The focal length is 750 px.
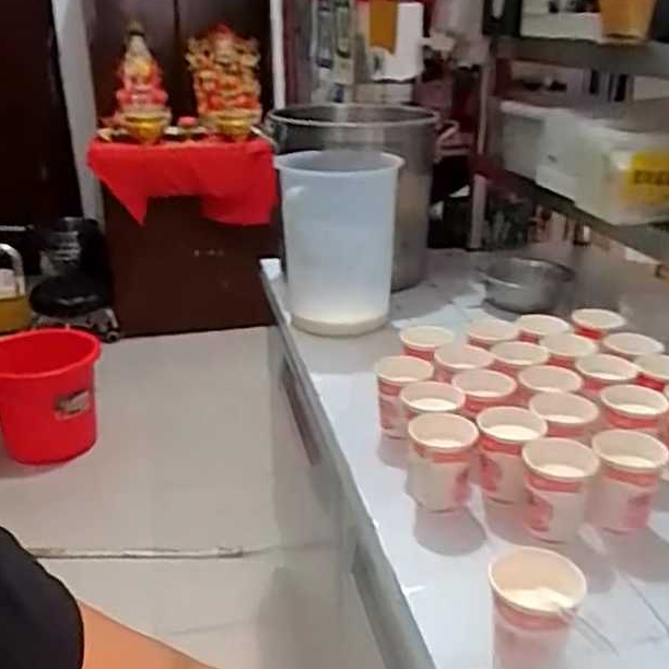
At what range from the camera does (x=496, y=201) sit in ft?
5.58

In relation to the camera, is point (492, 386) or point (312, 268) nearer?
point (492, 386)

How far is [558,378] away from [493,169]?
0.81 meters

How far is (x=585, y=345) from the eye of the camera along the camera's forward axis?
3.104 ft

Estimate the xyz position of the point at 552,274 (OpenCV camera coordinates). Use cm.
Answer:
(39.5, -10.8, 136.4)

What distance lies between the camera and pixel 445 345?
95.4 centimetres

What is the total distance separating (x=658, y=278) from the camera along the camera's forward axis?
3.223 feet

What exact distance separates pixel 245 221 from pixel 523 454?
2.35 meters

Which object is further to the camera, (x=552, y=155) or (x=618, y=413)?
(x=552, y=155)

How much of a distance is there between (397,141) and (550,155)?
0.834 ft

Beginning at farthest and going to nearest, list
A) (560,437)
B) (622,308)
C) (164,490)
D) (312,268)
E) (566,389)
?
1. (164,490)
2. (312,268)
3. (622,308)
4. (566,389)
5. (560,437)

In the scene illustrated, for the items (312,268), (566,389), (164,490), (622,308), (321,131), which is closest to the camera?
(566,389)

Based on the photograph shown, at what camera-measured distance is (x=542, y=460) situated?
0.72 m

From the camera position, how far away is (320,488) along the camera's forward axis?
109.4 centimetres

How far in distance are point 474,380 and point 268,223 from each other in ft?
6.93

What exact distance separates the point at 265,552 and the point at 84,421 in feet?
2.63

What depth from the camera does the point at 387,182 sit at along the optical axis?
44.61 inches

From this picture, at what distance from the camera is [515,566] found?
1.867 ft

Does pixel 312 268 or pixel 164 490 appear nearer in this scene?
pixel 312 268

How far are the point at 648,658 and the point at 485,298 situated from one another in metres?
0.78

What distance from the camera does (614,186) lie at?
3.377 ft

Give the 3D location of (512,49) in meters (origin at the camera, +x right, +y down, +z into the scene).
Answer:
(0.313, -0.502, 1.337)

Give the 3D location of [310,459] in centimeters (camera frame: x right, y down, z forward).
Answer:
(-3.4, 18.3, 110.3)
